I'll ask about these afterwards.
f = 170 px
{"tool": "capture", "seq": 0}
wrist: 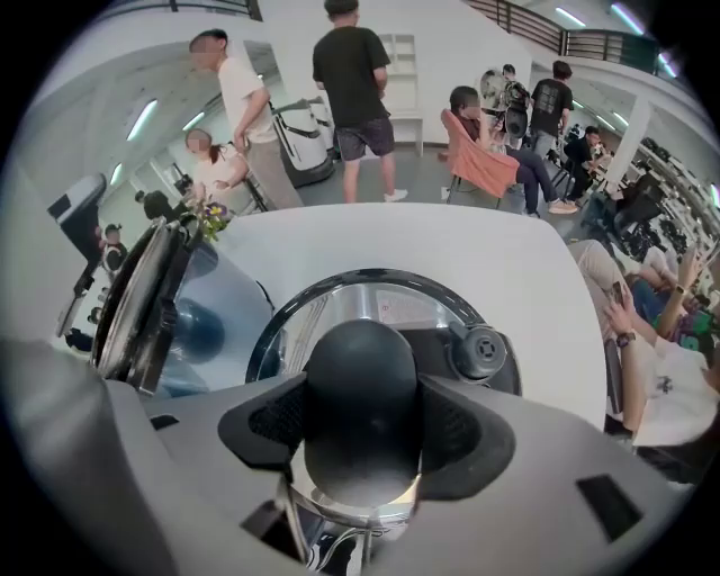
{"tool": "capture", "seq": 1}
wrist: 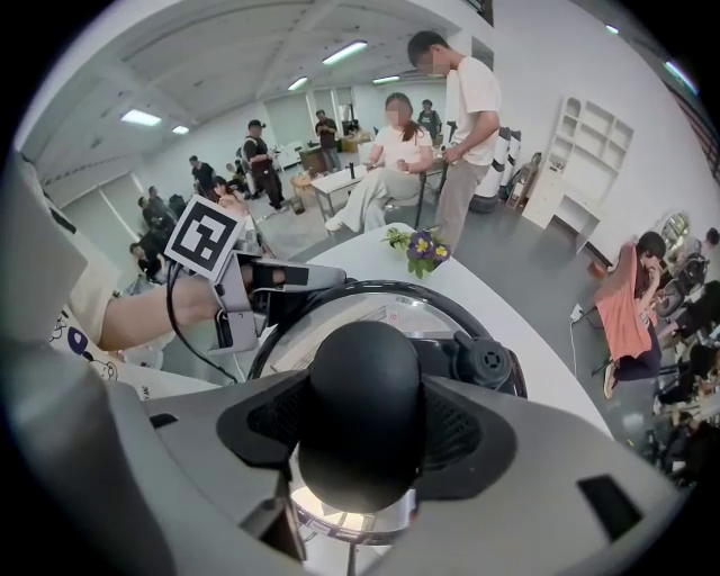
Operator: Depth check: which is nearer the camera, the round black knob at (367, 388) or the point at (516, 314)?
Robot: round black knob at (367, 388)
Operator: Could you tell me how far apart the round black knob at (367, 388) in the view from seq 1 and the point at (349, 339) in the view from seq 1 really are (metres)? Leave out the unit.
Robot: 0.026
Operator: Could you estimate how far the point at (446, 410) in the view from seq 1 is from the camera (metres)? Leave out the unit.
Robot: 0.060
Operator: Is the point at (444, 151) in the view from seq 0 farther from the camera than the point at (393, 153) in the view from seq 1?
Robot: Yes
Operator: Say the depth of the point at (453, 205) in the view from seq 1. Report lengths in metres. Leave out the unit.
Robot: 1.020
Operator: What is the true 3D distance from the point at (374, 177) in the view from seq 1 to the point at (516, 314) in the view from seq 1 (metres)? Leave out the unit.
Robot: 1.114
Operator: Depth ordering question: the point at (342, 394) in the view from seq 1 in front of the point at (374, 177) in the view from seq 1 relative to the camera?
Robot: Yes
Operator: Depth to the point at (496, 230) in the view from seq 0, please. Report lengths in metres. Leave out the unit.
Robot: 0.304
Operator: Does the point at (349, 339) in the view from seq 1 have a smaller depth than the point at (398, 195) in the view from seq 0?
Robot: Yes
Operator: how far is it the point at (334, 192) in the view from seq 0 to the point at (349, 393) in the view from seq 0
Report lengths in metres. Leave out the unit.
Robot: 2.292
